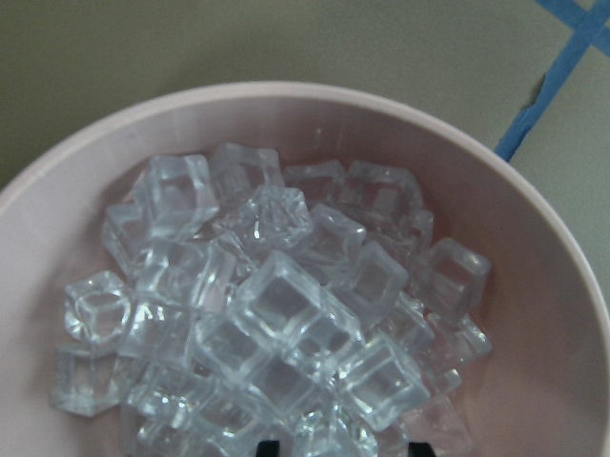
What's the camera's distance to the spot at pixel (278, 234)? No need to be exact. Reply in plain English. That's 16 cm.
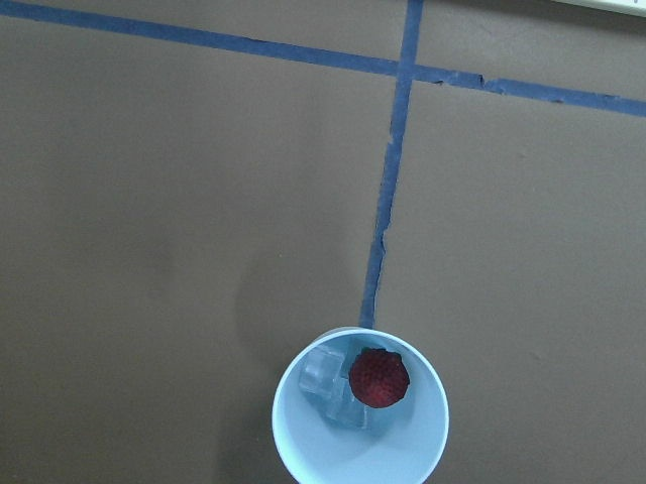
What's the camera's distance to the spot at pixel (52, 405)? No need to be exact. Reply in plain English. That's 28 cm.
